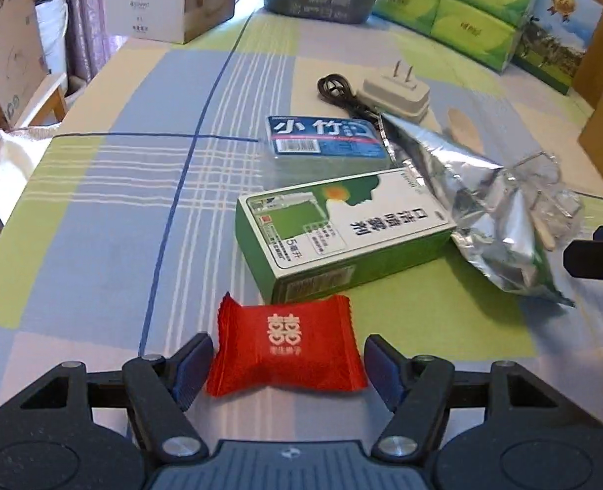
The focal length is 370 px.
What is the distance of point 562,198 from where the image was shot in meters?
0.254

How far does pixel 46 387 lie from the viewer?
2.85 inches

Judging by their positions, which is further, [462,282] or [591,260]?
[462,282]

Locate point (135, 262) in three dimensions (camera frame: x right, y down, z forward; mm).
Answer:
(-92, 9, 191)

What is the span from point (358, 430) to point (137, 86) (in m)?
0.338

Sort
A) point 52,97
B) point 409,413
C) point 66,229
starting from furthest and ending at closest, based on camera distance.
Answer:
point 52,97, point 66,229, point 409,413

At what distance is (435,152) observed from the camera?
22.8 centimetres

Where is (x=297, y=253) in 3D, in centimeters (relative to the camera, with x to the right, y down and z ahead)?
(-0.2, 0.4, 17.2)

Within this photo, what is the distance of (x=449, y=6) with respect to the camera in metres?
0.461

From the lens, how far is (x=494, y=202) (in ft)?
0.683

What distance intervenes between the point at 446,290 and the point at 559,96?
56.2 centimetres

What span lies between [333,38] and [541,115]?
31.1 centimetres

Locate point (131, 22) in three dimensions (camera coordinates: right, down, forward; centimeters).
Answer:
(-20.8, -27.7, 36.1)

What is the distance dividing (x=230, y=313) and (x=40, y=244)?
0.450 ft

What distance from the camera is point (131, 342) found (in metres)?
0.161

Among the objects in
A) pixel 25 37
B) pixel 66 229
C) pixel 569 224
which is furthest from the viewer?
pixel 25 37

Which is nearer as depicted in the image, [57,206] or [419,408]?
[419,408]

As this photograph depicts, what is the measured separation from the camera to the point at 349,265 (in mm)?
181

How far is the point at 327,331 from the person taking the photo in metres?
0.157

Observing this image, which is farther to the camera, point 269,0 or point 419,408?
point 269,0

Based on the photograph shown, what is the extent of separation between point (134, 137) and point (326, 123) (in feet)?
0.486

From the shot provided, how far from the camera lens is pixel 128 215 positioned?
0.211 m

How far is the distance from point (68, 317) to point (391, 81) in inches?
12.55
